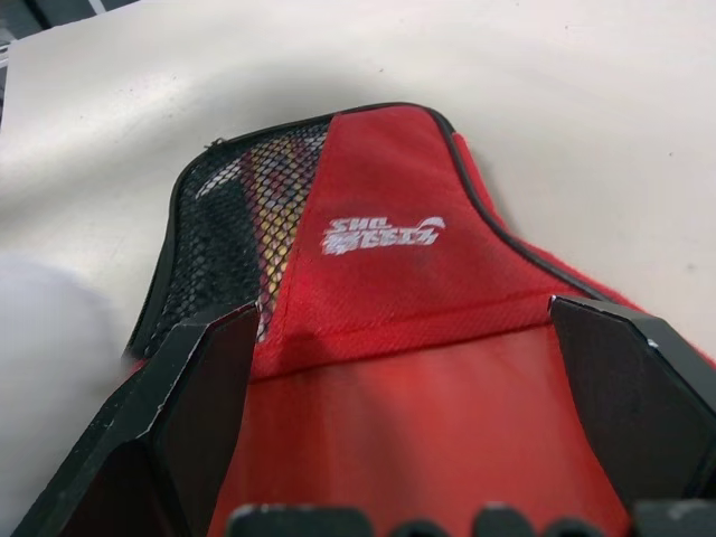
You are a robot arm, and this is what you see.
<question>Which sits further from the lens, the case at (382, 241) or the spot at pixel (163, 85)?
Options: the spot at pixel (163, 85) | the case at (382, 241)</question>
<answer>the spot at pixel (163, 85)</answer>
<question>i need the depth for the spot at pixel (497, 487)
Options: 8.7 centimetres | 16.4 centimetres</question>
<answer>8.7 centimetres</answer>
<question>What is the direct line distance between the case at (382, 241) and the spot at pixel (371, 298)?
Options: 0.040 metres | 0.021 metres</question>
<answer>0.021 metres</answer>
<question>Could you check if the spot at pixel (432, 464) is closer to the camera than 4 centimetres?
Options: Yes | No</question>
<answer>No</answer>
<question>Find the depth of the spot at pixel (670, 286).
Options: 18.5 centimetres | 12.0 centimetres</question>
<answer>12.0 centimetres</answer>
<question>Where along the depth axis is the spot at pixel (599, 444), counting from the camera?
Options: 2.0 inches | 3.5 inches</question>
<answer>3.5 inches</answer>
